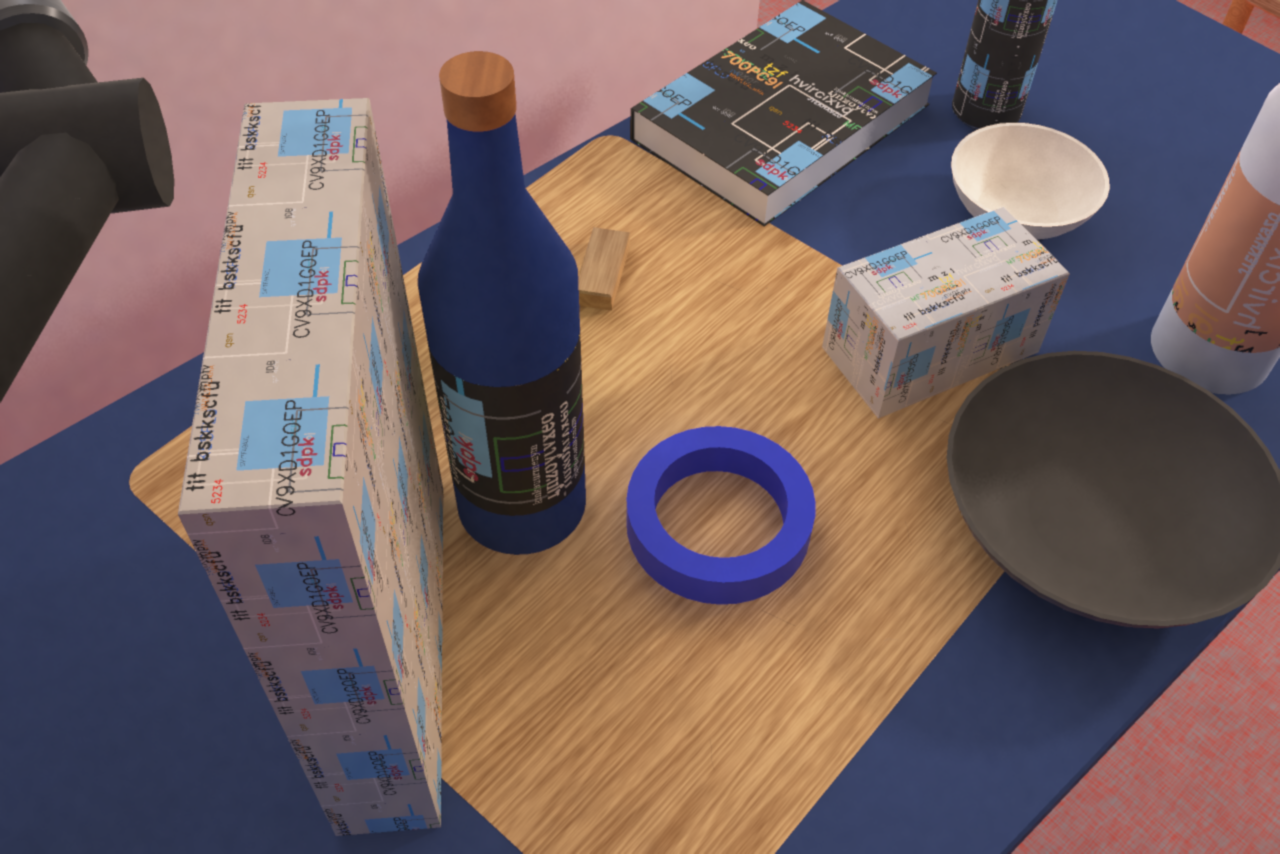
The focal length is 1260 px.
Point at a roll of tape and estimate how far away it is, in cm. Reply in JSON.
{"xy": [706, 570], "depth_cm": 68.8}
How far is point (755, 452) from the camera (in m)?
0.738
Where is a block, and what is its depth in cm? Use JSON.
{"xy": [602, 268], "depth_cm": 84.2}
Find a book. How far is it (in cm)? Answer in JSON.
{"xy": [781, 110], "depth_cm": 92.3}
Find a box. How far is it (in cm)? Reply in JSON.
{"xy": [941, 310], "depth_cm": 74.2}
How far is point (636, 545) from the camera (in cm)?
70.9
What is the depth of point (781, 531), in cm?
70.4
